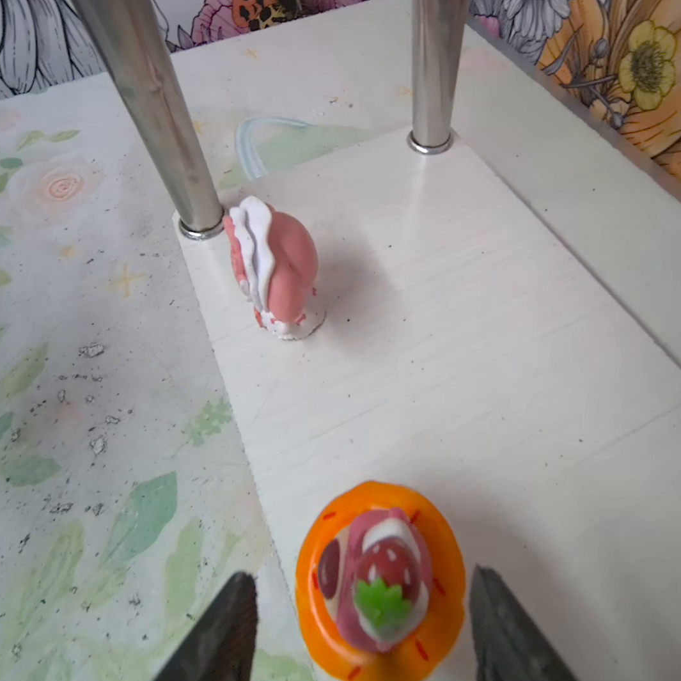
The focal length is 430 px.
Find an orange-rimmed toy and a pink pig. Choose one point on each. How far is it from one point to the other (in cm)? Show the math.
Orange-rimmed toy: at (371, 671), depth ~ 11.8 cm
Pink pig: at (273, 256), depth ~ 17.2 cm
Gap in the image plane ~ 12.3 cm
Depth gap = 17.2 - 11.8 = 5.4 cm
Distance = sqrt(gap in the image plane**2 + depth gap**2) = sqrt(12.3**2 + 5.4**2) = 13.4 cm
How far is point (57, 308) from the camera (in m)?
0.32
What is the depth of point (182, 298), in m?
0.32
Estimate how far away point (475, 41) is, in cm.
49.0
